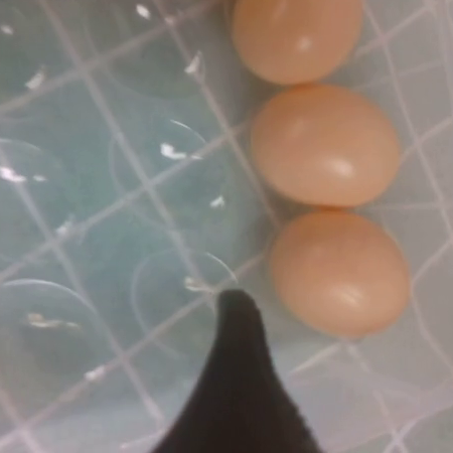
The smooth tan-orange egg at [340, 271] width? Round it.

Just about 5 cm.

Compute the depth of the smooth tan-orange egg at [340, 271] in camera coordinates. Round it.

Approximately 21 cm.

